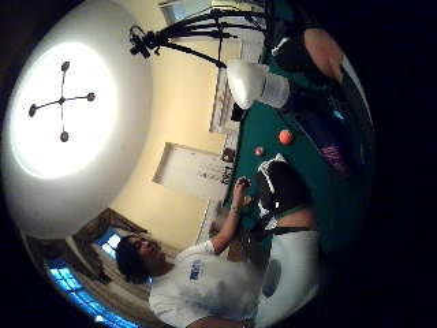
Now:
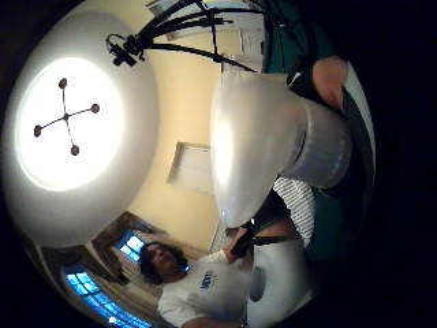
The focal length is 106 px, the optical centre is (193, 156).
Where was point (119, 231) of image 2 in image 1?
[100, 228]
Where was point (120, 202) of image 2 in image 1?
[104, 198]
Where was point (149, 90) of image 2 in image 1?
[145, 88]
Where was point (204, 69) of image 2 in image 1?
[199, 73]
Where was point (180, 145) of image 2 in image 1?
[169, 146]
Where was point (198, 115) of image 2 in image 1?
[190, 118]
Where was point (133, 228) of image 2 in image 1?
[114, 226]
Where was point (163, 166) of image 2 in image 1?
[149, 164]
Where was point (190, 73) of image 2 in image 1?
[187, 76]
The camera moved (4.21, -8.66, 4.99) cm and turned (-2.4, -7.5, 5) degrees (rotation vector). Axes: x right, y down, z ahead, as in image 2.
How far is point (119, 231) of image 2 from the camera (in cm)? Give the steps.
Same point in image 1: (100, 228)
Lens distortion: too large to triangulate
Depth ≈ 199.9 cm
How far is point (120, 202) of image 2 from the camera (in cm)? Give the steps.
Same point in image 1: (104, 198)
Lens distortion: too large to triangulate
Depth ≈ 278.4 cm
